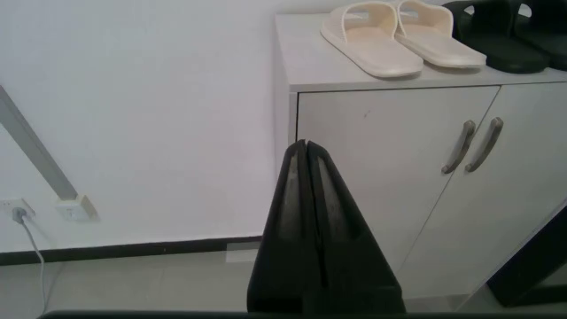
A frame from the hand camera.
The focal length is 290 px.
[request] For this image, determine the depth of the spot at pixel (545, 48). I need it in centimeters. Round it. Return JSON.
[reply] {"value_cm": 33}
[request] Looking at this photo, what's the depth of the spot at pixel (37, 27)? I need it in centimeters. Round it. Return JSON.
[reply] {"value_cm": 46}
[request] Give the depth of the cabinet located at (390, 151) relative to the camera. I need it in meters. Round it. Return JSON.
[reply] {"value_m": 0.35}
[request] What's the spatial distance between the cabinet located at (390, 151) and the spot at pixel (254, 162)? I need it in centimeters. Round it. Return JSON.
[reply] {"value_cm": 38}
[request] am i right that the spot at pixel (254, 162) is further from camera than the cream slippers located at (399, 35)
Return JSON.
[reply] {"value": true}
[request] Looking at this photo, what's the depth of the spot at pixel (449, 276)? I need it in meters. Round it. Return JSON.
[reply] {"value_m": 0.62}
